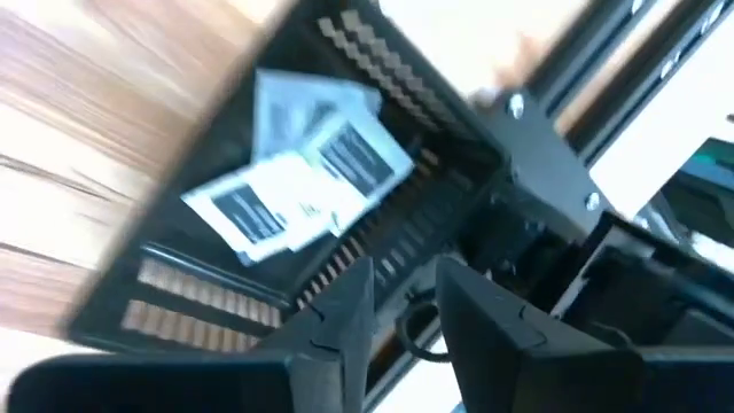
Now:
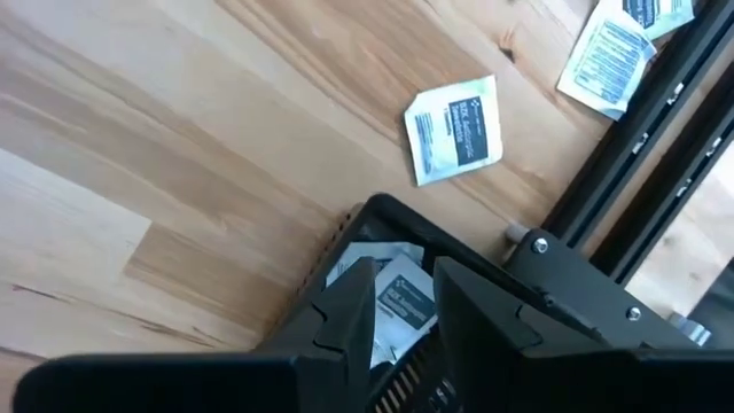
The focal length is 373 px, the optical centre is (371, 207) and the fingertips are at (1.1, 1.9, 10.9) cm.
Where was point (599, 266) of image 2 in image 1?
[572, 142]
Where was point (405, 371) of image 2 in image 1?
[348, 244]
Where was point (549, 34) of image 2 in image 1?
out of view
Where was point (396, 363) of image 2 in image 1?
[338, 235]
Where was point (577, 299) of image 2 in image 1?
[542, 178]
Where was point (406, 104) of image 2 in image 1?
out of view
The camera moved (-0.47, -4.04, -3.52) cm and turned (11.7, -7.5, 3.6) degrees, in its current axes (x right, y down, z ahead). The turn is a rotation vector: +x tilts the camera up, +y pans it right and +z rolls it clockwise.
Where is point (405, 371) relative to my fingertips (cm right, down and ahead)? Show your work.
Match in image 1: (348, 244)
Lens distortion: small
Corrected for the turn = (348, 244) rotated by (-11.7, 7.5, -3.6) degrees = (402, 324)
Shift in y = 324 - 371 = -47 px
Pixels from centre = 324 - 207 = 117 px
Depth = (focal length × move down - pixels from centre × move ahead) / shift = (373 × (-4.04) - 117 × (-3.52)) / (-47) = (-1506.92 - (-411.84)) / (-47) = -1095.08 / (-47) = 23.3 cm
Right of the camera = (x - centre x) × depth / focal length = (405 - 371) × 23.3 / 373 = 2.1 cm
Down from the camera = (y - centre y) × depth / focal length = (371 - 207) × 23.3 / 373 = 10.2 cm
Offset = (right, down, depth) - fingertips = (2.1, 10.2, 23.3) - (1.1, 1.9, 10.9) = (1.0, 8.3, 12.4) cm
Would closing now pinch that exact spot? no
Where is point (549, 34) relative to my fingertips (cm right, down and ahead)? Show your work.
Match in image 1: out of view, so can't triangulate
Estimated depth ≈ 20.8 cm
Right of the camera ≈ 10.1 cm
Down from the camera ≈ -9.7 cm
Offset = (right, down, depth) - fingertips = (10.1, -9.7, 20.8) - (1.1, 1.9, 10.9) = (9.0, -11.6, 9.9) cm
Would closing now pinch that exact spot? no
